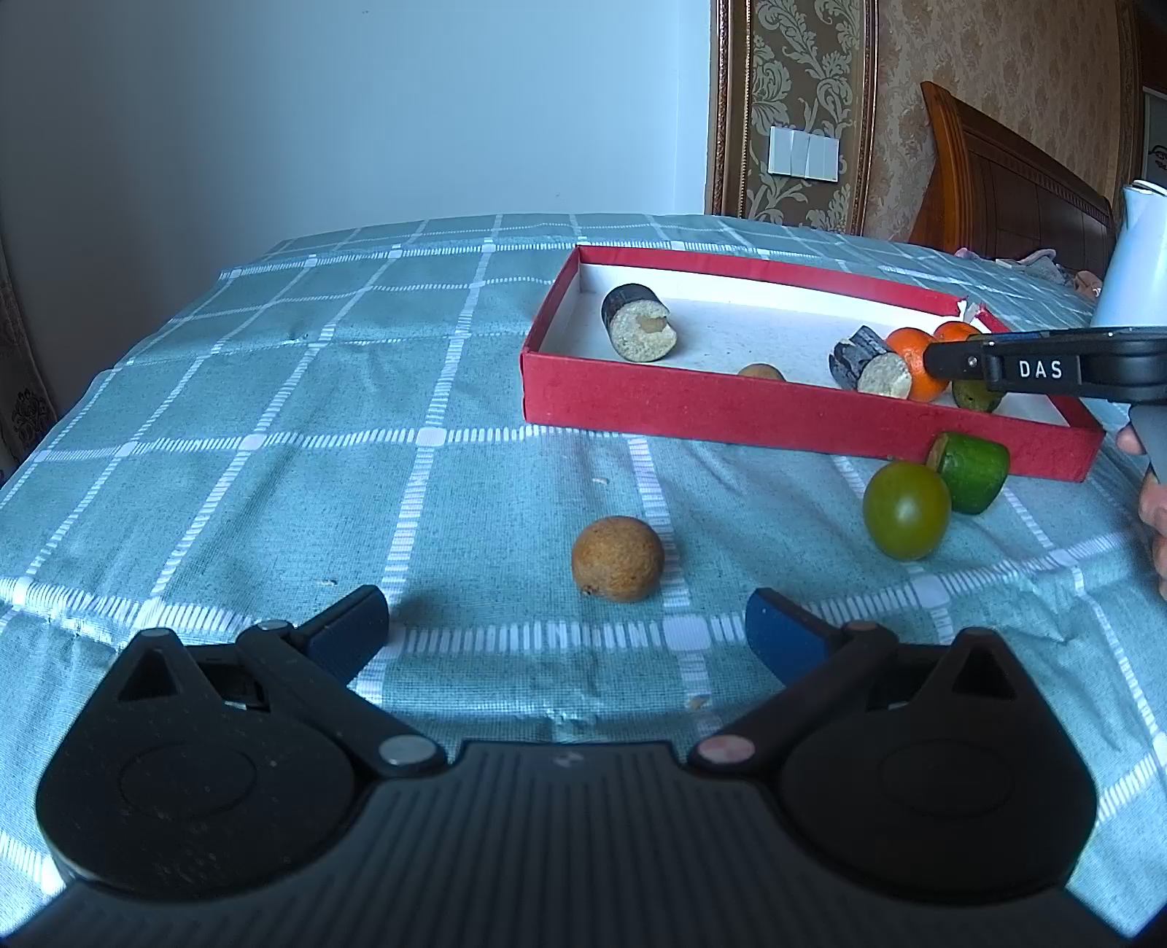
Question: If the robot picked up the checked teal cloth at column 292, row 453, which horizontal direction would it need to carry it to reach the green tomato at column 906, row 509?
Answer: right

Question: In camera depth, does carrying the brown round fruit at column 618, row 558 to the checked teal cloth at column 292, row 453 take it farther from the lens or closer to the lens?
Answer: farther

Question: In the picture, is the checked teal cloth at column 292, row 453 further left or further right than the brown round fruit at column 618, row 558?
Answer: left

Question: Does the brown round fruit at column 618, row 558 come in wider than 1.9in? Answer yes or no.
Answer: No

